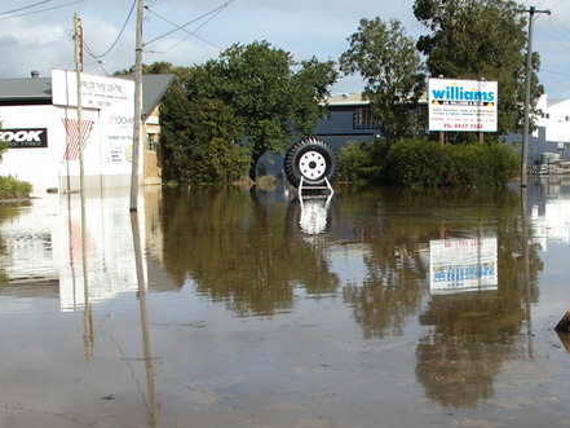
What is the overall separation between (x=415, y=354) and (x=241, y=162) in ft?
182

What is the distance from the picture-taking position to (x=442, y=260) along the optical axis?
20050 millimetres

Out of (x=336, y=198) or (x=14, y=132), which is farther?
(x=14, y=132)

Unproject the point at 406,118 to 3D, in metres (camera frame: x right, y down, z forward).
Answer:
(7.37, -5.78, 67.63)

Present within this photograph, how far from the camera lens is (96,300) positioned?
51.4ft

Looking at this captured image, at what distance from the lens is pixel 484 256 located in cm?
2062

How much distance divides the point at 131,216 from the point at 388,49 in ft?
116

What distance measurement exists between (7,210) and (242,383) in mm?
33210

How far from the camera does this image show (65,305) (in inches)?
597

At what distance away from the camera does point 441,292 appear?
15512 mm

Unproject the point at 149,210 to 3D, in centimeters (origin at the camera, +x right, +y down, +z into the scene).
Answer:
(-470, -9, 4056)

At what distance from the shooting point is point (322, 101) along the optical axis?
74.2 meters

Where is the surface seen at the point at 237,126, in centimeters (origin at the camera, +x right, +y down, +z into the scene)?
(-264, -502, 6604)

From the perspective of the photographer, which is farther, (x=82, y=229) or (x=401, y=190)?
(x=401, y=190)

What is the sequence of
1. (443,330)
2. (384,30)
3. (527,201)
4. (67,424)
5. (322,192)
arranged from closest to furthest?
1. (67,424)
2. (443,330)
3. (527,201)
4. (322,192)
5. (384,30)

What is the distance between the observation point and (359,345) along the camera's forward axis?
456 inches

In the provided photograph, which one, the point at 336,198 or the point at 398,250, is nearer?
the point at 398,250

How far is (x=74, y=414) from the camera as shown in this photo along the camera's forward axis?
348 inches

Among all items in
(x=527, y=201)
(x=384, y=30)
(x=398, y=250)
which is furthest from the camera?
(x=384, y=30)

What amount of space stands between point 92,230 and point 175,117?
37340 millimetres

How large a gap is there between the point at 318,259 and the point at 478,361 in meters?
10.5

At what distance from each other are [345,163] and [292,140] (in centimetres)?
461

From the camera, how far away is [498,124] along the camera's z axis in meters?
64.4
